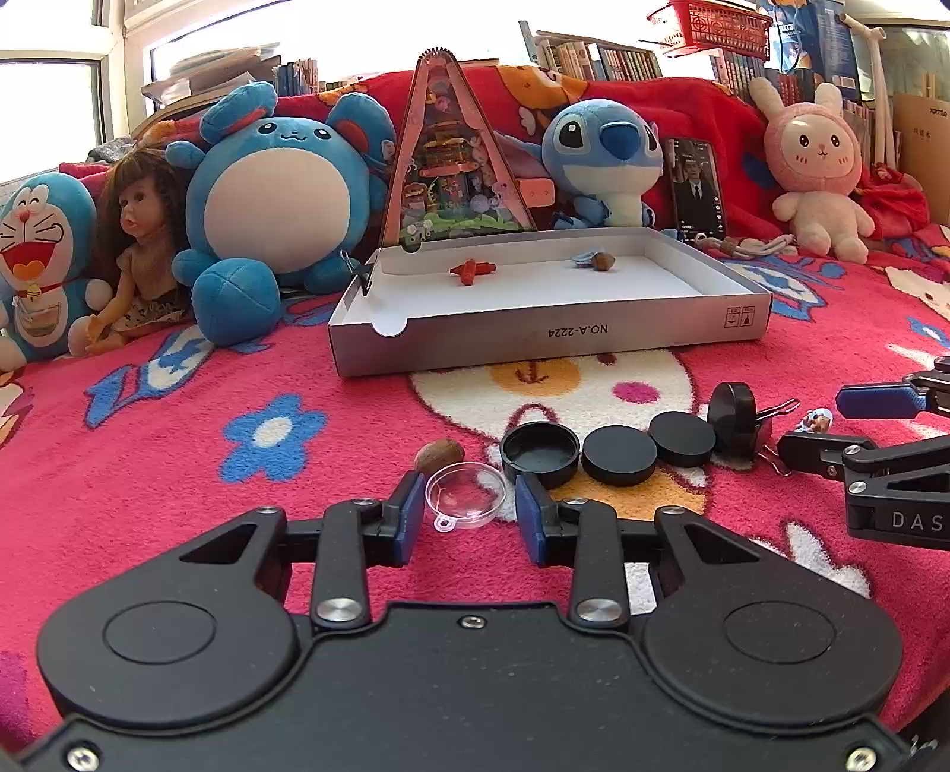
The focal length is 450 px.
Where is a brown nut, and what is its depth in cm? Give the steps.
Location: (443, 451)
Edge pixels: (413, 467), (460, 445)
Apparent size = sqrt((460 - 413)^2 + (467 - 445)^2) = 52 px
Actual size ≈ 2.2 cm
Distance from the camera = focal length * actual size / apparent size = 450 * 2.2 / 52 = 19.0 cm
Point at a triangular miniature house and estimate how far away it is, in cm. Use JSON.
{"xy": [453, 183], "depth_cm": 44.5}
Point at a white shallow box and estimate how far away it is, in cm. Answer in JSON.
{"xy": [542, 306], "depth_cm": 25.1}
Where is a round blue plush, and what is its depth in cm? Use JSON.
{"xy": [236, 299], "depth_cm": 31.1}
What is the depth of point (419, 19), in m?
0.592
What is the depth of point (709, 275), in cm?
33.9
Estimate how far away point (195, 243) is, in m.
0.371
